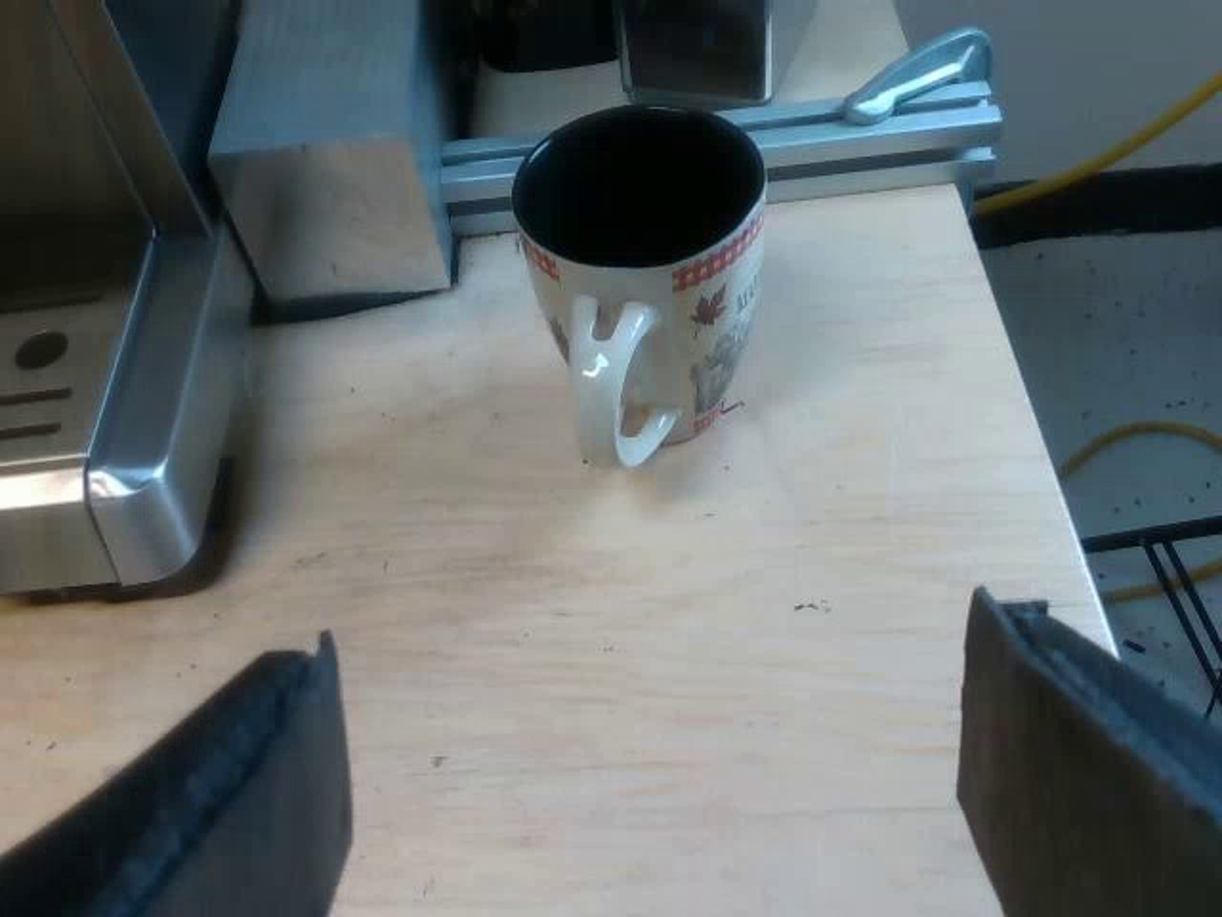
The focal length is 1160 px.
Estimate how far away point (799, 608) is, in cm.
39.2
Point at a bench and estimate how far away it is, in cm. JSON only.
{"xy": [764, 575], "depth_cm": 40.2}
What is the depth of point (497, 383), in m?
0.47
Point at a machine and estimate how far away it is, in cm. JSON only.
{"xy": [117, 440], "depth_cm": 39.3}
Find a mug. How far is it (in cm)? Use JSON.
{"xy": [642, 287], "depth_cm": 35.8}
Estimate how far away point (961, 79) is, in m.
0.51
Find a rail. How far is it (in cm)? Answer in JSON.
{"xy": [841, 144], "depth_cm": 49.8}
